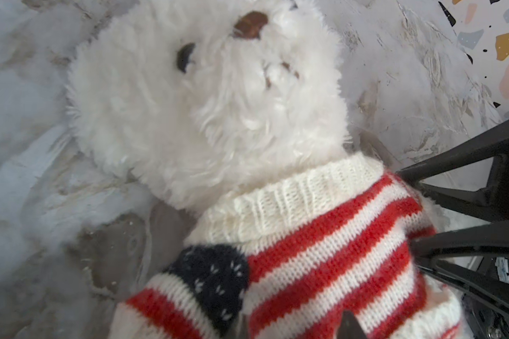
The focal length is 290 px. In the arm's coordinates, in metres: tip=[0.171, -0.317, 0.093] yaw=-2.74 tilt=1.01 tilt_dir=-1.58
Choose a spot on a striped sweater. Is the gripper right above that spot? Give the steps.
Striped sweater: at (297, 252)
Where the gripper would land: (269, 332)
Error right in the image ≈ 0.006 m
Error up in the image ≈ 0.025 m
Image right, in the arm's axes = (cos(yaw), sin(yaw)) = (cos(-2.74), sin(-2.74)) = (-0.920, -0.391)
Image up, in the arm's axes = (-sin(yaw), cos(yaw)) = (0.391, -0.920)
Move = error right × image right + error up × image up = 0.006 × (-0.920, -0.391) + 0.025 × (0.391, -0.920) = (0.004, -0.025) m
Target = tip + move = (0.171, -0.317) + (0.004, -0.025) = (0.175, -0.342) m
Length of the move = √(0.004² + (-0.025)²) = 0.025 m
Lined up (within 0.02 m)? 0.025 ≥ 0.02, so no
